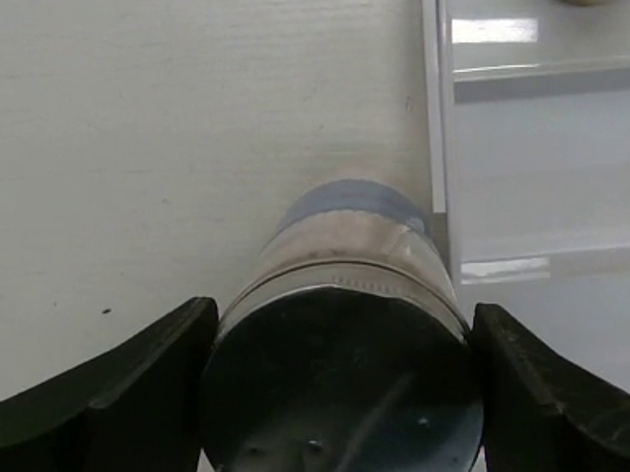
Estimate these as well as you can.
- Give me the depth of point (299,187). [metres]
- That's 0.28 m.
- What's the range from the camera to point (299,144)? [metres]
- 0.28 m from the camera.
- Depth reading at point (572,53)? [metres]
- About 0.25 m.
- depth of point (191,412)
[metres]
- It's about 0.13 m away.
